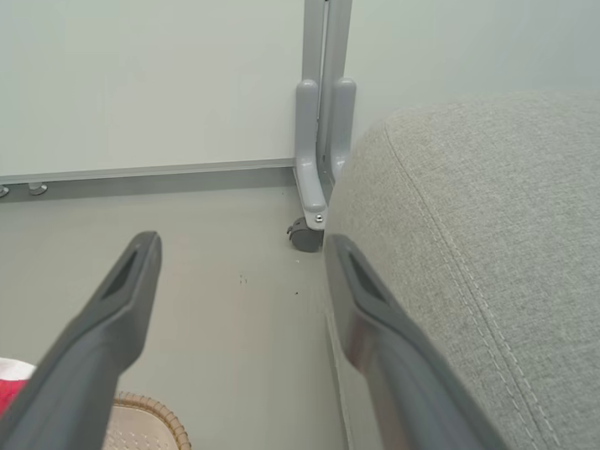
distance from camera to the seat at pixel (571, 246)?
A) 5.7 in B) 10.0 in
B
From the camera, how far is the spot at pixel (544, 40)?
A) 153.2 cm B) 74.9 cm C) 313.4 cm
B
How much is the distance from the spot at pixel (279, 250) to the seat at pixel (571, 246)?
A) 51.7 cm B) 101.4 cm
A
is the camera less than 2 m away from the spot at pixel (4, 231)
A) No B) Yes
B
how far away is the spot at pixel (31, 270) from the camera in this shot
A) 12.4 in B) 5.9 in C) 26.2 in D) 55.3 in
C
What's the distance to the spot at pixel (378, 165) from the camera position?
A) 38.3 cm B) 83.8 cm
A
